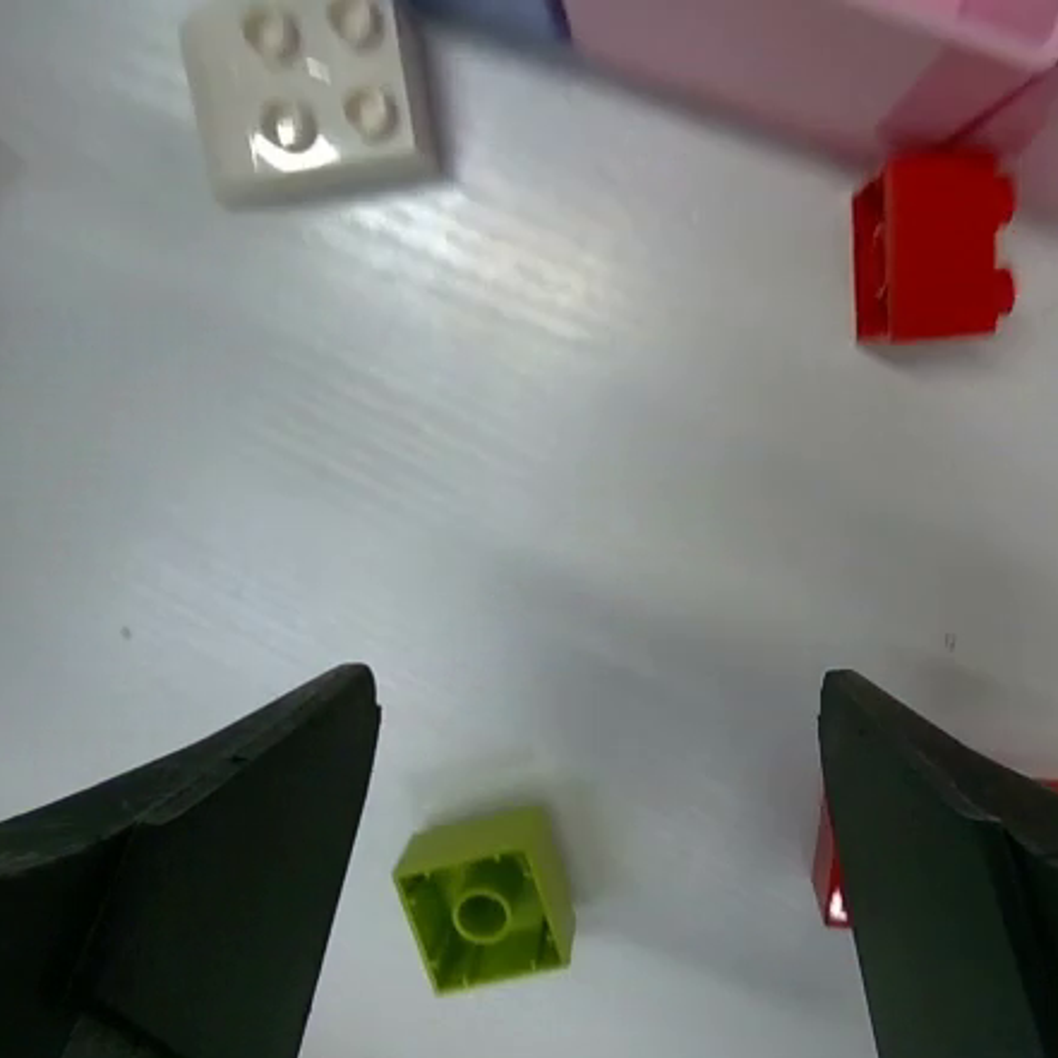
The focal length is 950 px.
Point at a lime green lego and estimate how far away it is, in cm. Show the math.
Pixel: (478, 881)
Endpoints: (408, 918), (568, 882)
Size in the image = sqrt((568 - 408)^2 + (918 - 882)^2) = 164 px
True size: about 3.6 cm
Depth = focal length * true size / size in the image = 950 * 3.6 / 164 = 20.9 cm
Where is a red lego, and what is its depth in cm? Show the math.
Pixel: (932, 281)
Endpoints: (934, 154), (934, 339)
Size in the image = 339 - 154 = 185 px
True size: about 3.1 cm
Depth = focal length * true size / size in the image = 950 * 3.1 / 185 = 15.9 cm
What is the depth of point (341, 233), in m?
0.198
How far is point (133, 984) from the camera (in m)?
0.079
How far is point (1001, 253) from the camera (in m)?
0.193
